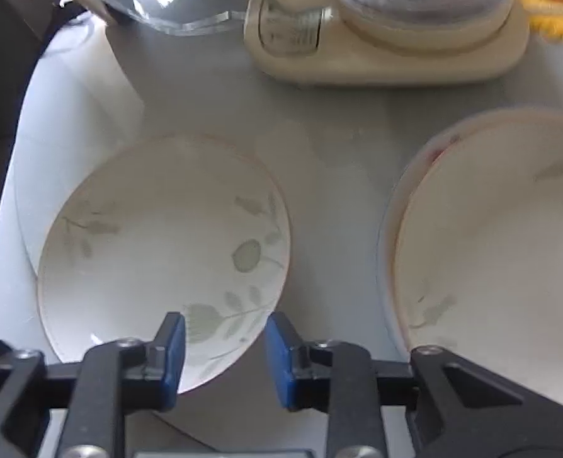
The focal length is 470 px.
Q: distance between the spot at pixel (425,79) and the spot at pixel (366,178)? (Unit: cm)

about 8.4 cm

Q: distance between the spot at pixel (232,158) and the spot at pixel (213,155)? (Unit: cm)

about 1.6 cm

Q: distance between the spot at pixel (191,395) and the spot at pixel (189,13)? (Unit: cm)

about 36.5 cm

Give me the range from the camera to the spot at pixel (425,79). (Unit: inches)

about 12.2 in

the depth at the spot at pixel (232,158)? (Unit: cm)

about 31.0 cm

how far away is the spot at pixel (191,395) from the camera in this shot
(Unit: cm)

about 27.9 cm

